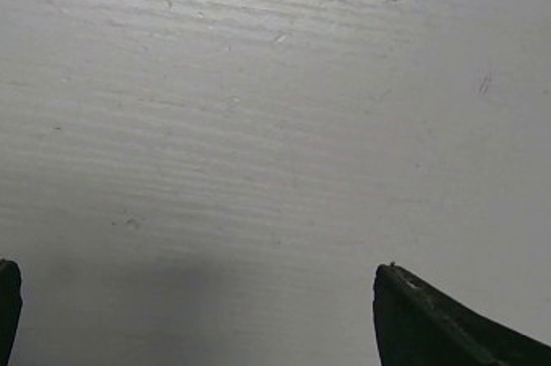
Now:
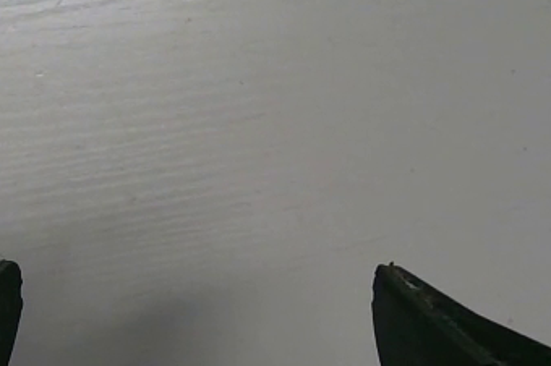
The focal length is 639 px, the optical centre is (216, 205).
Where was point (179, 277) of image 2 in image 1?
[290, 330]
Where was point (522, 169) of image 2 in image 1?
out of view
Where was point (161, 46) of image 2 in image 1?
[354, 107]
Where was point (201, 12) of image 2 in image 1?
[402, 87]
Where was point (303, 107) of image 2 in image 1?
[465, 207]
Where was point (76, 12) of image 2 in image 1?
[288, 51]
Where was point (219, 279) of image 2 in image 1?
[327, 344]
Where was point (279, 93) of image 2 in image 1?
[447, 186]
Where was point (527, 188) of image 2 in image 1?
out of view
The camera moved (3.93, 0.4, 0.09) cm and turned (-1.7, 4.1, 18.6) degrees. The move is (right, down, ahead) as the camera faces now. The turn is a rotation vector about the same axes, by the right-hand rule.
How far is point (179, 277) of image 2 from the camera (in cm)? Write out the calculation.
Match in image 1: (290, 330)
Lens distortion: small
Without the rotation = (290, 330) rotated by (1.7, -4.1, -18.6) degrees = (277, 287)
Parallax in x = 277 − 179 = 98 px
Pixels from centre = 277 − 216 = 61 px
Depth = (focal length × move right − pixels from centre × move ahead) ÷ parallax = (639 × 3.93 − 61 × 0.09) ÷ 98 = (2511.27 − 5.49) ÷ 98 = 2505.78 ÷ 98 = 25.6 cm
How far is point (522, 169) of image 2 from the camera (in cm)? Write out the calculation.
Match in image 1: out of view, so can't triangulate
Estimated depth ≈ 29.0 cm
